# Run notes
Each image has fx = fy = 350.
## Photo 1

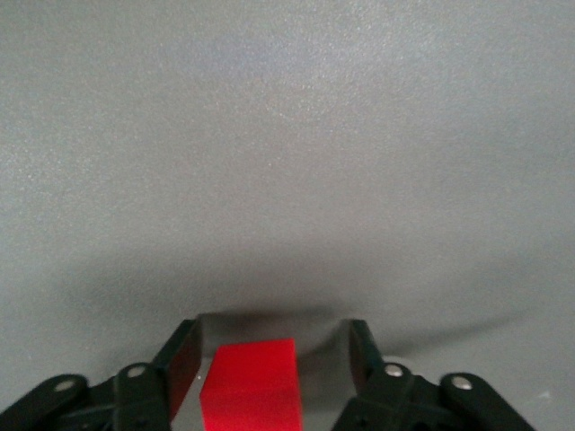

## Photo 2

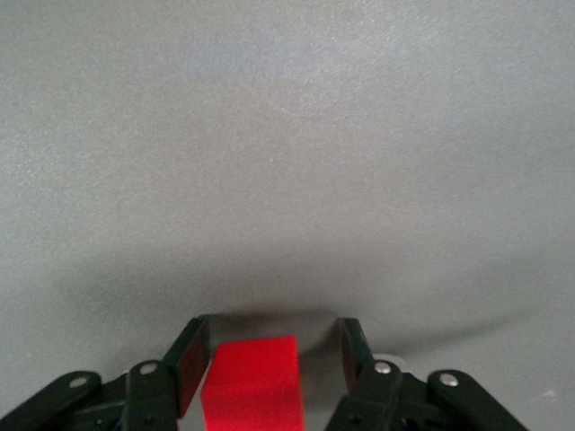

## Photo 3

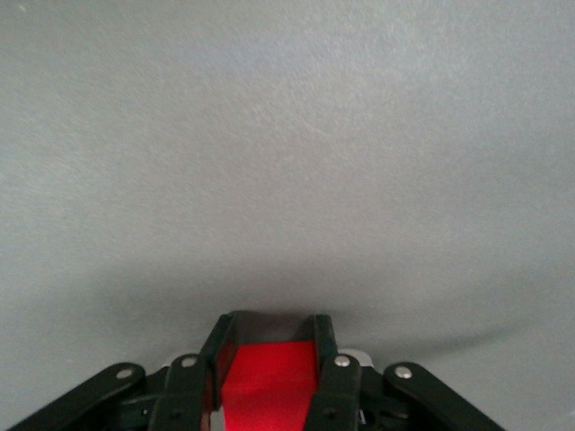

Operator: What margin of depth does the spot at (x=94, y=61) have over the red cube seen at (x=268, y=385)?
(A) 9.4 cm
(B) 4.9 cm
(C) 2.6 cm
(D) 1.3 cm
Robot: (C) 2.6 cm
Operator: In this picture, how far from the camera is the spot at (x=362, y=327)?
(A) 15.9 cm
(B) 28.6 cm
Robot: (A) 15.9 cm
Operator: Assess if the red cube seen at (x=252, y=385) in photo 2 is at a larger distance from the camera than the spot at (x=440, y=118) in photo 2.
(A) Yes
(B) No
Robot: (B) No
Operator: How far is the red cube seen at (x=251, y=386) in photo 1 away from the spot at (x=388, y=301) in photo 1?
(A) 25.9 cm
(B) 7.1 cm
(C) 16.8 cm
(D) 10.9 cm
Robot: (B) 7.1 cm
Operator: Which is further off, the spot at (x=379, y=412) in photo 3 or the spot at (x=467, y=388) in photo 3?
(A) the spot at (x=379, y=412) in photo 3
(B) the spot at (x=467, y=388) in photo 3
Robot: (B) the spot at (x=467, y=388) in photo 3
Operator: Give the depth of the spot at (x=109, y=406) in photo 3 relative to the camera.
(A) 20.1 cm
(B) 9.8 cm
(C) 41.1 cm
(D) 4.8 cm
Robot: (B) 9.8 cm
